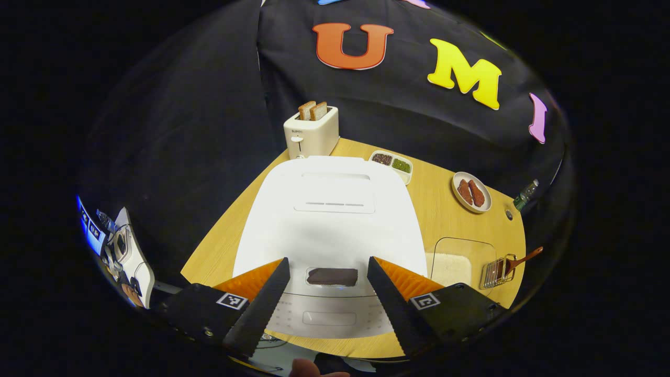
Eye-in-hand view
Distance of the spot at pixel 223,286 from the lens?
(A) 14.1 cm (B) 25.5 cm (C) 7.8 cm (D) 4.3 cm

(C)

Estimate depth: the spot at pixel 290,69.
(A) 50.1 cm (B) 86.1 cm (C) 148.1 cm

(A)

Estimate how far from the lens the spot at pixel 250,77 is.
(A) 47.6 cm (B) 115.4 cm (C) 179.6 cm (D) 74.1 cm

(A)

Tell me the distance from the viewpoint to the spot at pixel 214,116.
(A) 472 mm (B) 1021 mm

(A)

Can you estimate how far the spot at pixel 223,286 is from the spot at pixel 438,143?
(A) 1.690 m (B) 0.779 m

(B)

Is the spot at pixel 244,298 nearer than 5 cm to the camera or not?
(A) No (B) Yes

(A)

